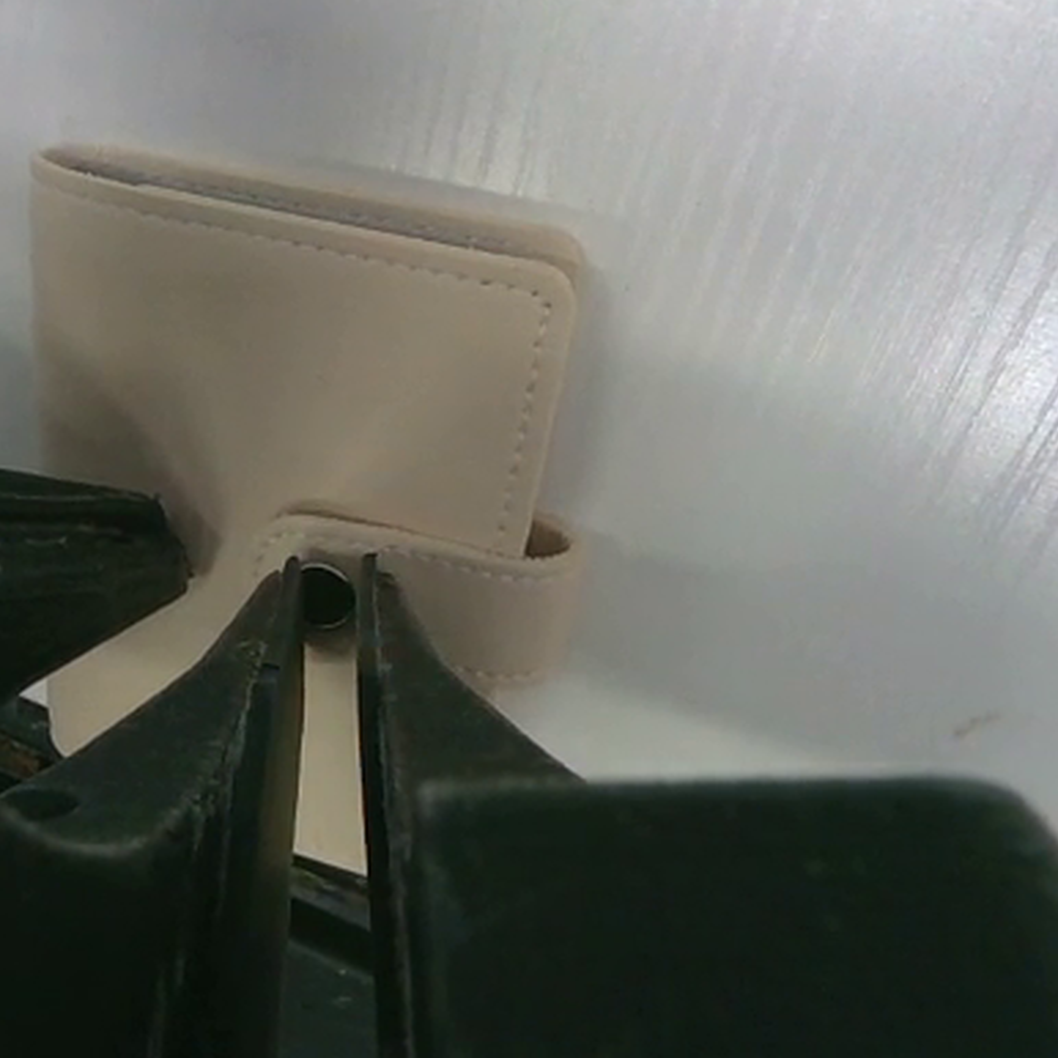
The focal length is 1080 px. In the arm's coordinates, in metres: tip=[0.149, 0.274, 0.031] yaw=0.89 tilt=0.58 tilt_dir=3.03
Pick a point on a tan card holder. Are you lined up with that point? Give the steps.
Tan card holder: at (316, 354)
Spot straight below the gripper: (340, 585)
Error right in the image ≈ -0.004 m
Error up in the image ≈ 0.033 m
Image right, in the arm's axes = (cos(yaw), sin(yaw)) = (cos(0.89), sin(0.89)) = (0.629, 0.777)
Image up, in the arm's axes = (-sin(yaw), cos(yaw)) = (-0.777, 0.629)
Move = error right × image right + error up × image up = -0.004 × (0.629, 0.777) + 0.033 × (-0.777, 0.629) = (-0.028, 0.018) m
New position = tip + move = (0.149, 0.274) + (-0.028, 0.018) = (0.121, 0.292) m
Distance to move = √((-0.028)² + 0.018²) = 0.033 m
Lined up (within 0.02 m)? 0.033 ≥ 0.02, so no
